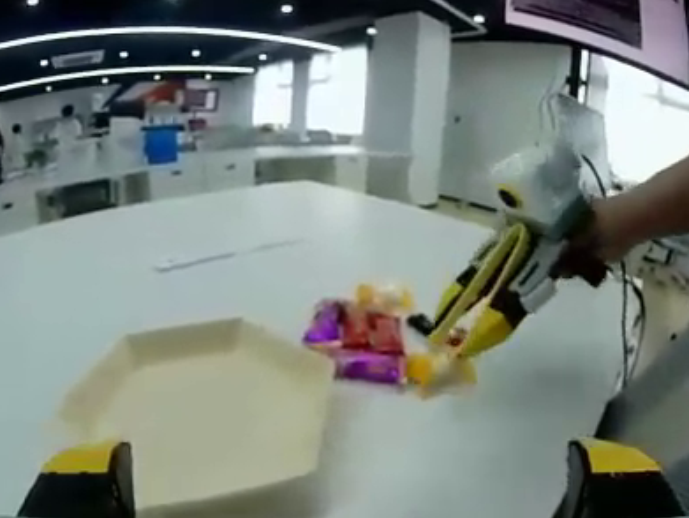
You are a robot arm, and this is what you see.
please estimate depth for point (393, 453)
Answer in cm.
24.0 cm.
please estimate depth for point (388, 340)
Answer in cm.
36.5 cm.
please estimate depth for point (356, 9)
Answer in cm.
410.7 cm.
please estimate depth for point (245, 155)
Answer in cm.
275.0 cm.
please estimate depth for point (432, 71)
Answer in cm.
406.1 cm.
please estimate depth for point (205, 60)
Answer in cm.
568.9 cm.
